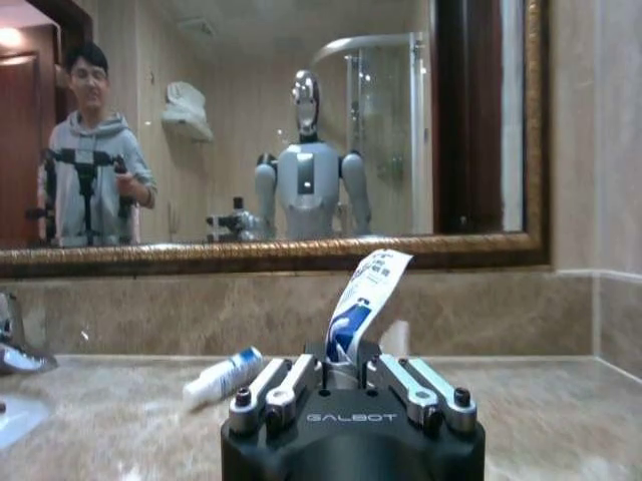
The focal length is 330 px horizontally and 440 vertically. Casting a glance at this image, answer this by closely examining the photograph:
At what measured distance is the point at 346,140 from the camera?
1.568m

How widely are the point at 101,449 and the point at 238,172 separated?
144.6 centimetres

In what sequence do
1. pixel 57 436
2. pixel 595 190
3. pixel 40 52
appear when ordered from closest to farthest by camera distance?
pixel 57 436 < pixel 595 190 < pixel 40 52

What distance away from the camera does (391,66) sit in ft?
4.940

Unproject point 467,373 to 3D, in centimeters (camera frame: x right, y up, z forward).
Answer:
(25.1, -16.5, 55.9)

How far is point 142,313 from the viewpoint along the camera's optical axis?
2.253 feet

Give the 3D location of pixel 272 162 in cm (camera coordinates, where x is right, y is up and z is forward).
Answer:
(-16.3, 20.2, 106.0)

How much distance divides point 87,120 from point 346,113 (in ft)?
3.421

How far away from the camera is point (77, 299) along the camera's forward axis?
700mm

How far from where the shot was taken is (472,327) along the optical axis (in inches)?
24.48

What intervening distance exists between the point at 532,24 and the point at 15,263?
1.049 meters

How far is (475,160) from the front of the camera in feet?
3.040

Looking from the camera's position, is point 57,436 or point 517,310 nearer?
point 57,436

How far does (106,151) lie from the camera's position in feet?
3.777

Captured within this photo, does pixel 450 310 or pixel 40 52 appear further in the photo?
pixel 40 52

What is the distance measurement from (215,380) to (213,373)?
1.1 cm

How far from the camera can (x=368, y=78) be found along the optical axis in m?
1.526
